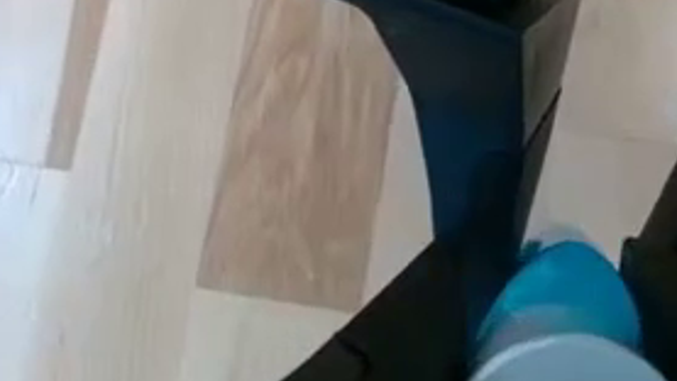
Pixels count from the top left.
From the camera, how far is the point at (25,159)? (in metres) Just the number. 0.241
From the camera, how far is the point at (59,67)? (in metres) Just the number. 0.241
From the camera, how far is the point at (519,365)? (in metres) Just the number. 0.067
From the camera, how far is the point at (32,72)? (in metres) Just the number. 0.243
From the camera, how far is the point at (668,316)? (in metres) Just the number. 0.078
